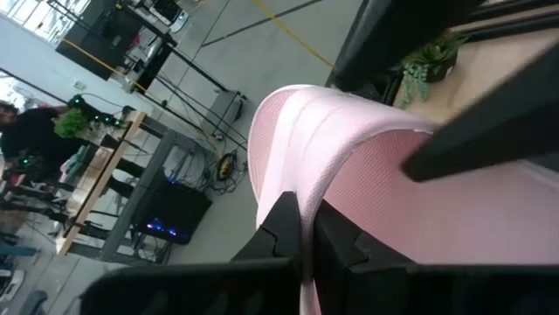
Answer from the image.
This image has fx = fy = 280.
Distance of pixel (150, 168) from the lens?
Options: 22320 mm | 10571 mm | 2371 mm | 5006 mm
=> 2371 mm
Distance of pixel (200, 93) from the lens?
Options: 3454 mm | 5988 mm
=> 3454 mm
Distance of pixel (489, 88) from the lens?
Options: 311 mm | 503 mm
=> 503 mm
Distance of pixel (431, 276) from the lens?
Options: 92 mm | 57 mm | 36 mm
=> 36 mm
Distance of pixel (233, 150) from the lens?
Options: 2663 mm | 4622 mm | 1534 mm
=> 2663 mm
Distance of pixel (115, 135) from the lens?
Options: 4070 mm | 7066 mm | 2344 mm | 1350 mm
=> 2344 mm
